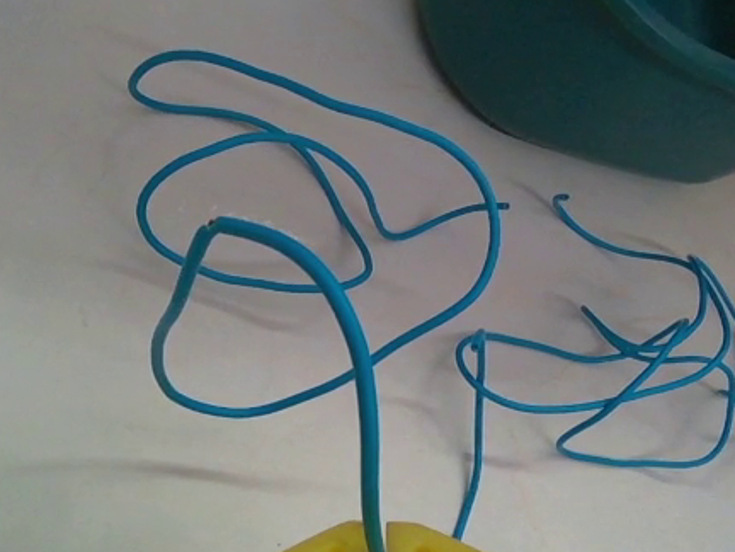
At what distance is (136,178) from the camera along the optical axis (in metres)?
0.15

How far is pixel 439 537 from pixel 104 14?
0.14 meters

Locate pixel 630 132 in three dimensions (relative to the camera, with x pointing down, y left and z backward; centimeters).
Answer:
(-4.1, -7.6, -19.4)

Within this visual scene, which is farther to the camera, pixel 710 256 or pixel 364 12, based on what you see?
pixel 710 256

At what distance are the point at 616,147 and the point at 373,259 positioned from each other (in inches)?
3.51

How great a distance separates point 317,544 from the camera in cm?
8.2

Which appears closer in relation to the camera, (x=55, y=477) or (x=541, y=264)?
(x=55, y=477)

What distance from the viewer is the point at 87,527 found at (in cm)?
12.2

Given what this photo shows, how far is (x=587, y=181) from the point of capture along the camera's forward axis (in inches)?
8.74

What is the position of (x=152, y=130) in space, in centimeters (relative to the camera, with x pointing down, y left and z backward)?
(-3.3, 4.9, -15.3)

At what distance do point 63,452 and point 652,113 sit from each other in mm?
166

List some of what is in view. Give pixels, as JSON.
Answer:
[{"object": "blue cable", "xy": [368, 397]}]

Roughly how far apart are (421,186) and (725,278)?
5.24 inches

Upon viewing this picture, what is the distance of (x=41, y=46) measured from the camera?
0.481 ft

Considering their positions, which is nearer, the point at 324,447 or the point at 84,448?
the point at 84,448

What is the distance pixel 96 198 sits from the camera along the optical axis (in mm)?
142

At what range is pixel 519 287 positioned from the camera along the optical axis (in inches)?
7.60

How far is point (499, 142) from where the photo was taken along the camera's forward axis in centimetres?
20.7
